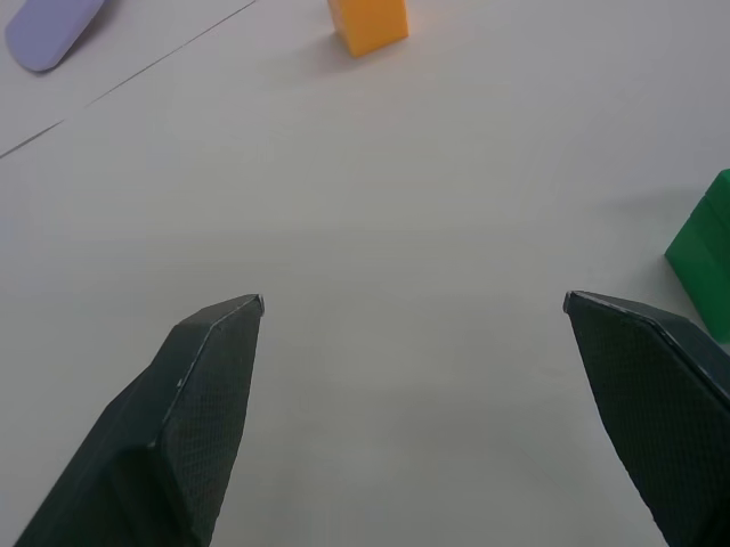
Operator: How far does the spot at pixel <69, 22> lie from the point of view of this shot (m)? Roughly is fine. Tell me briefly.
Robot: Depth: 0.30m.
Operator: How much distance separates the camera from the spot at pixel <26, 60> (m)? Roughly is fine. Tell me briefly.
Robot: Estimated at 0.30m.
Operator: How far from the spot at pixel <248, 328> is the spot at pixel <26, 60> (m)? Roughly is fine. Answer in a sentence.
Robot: That's roughly 0.33m.
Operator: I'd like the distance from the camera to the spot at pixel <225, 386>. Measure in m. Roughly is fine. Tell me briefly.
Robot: Depth: 0.08m.
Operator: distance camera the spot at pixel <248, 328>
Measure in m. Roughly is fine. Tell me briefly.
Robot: 0.09m.
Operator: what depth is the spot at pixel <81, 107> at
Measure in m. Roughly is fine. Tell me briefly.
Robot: About 0.25m.
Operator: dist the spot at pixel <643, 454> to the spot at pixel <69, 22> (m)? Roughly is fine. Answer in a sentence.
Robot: The distance is about 0.39m.
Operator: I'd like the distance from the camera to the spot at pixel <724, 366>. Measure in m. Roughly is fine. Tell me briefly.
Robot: 0.06m from the camera.
